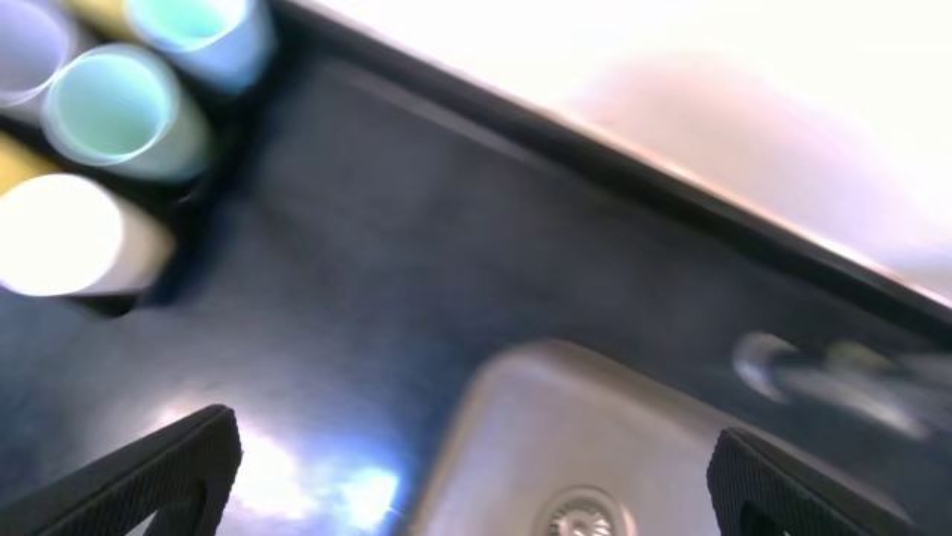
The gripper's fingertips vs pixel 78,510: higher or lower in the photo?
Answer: higher
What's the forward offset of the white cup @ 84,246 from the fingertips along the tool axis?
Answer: about 197 mm
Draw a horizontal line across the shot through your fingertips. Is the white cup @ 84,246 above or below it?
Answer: above
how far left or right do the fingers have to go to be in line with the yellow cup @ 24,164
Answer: left 302 mm
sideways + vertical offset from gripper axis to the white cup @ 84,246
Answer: left 245 mm and down 51 mm
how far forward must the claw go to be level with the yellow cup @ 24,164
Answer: about 241 mm
